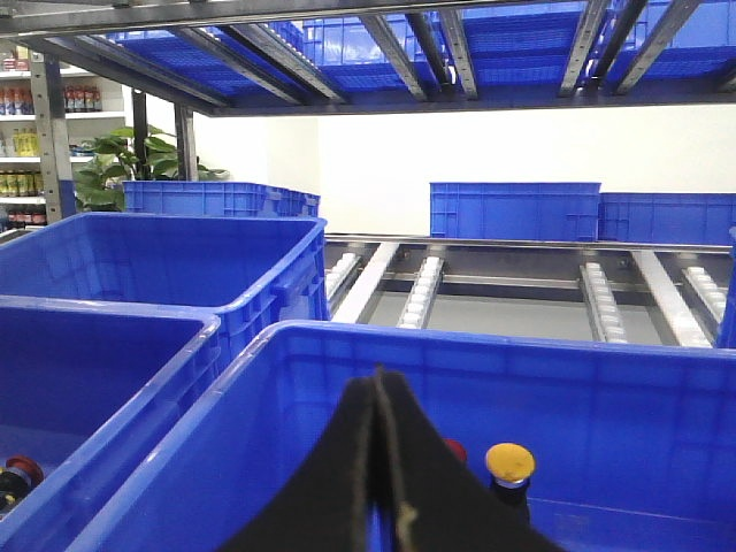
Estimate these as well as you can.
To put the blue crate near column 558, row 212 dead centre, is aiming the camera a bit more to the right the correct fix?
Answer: Yes
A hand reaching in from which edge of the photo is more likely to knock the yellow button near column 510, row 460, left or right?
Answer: Right
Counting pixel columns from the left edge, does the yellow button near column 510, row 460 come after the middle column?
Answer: Yes
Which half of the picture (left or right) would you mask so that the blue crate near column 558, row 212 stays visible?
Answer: Left
